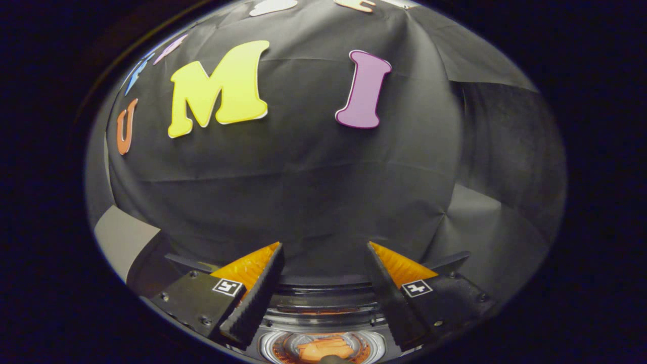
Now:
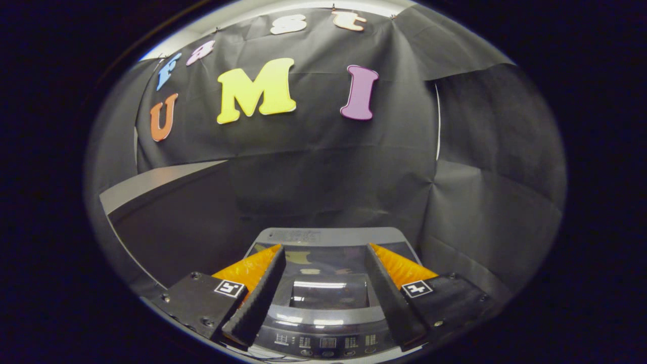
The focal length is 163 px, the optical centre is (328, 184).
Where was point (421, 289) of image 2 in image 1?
on the gripper
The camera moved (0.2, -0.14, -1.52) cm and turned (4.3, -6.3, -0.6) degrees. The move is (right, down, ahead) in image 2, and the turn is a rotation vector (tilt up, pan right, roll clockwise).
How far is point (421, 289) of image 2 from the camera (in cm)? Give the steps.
In image 1: it moves with the camera, so can't triangulate
Depth by eye ≈ 5.7 cm
